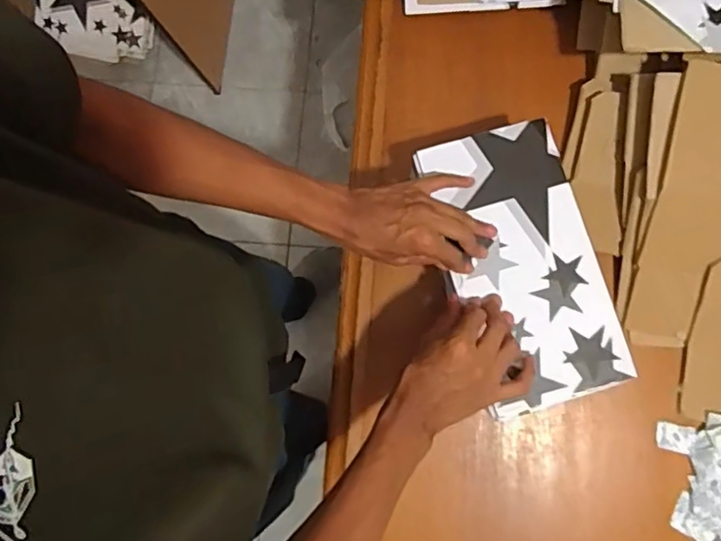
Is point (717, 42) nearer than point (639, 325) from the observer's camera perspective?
Yes

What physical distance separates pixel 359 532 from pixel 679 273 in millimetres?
449

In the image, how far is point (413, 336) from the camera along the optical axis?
711 millimetres

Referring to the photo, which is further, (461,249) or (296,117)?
(296,117)

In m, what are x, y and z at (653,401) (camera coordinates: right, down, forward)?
(0.337, 0.145, 0.702)

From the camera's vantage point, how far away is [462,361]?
54.2 centimetres

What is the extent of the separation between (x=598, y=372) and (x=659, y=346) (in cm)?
15.1

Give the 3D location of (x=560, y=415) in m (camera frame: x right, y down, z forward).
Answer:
(0.230, 0.160, 0.705)

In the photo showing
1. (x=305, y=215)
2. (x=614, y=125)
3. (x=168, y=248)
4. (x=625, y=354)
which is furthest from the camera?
(x=614, y=125)

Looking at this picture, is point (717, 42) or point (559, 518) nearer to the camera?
point (717, 42)

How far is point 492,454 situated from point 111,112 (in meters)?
0.529

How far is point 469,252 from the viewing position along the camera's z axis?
598 mm

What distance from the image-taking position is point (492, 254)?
2.038 feet

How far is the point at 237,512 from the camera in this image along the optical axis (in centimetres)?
42.1

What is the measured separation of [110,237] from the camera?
346 millimetres

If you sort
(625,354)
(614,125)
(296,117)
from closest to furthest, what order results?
(625,354) → (614,125) → (296,117)

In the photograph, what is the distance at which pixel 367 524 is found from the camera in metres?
0.497

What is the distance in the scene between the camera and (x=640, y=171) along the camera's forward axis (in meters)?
0.654

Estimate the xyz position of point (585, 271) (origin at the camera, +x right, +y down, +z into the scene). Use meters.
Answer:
(0.234, -0.002, 0.615)

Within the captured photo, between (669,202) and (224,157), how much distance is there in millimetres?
479

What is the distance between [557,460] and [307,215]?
0.403m

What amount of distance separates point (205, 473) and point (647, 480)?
0.531 metres

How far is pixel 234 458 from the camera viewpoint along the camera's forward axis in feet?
1.377
